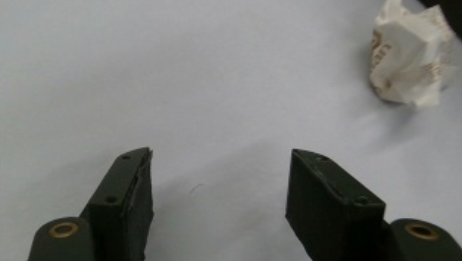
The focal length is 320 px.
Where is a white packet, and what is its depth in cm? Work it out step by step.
Location: (412, 71)
Opposite edges: (407, 104), (420, 12)
Size in pixels = √((420 − 407)² + (104 − 12)²) = 93 px
Real size ≈ 3.5 cm
Distance from the camera = focal length × real size ÷ size in pixels = 320 × 3.5 ÷ 93 = 12.0 cm
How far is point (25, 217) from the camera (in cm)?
11.7
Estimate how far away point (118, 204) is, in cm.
7.0
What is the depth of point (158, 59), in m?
0.142
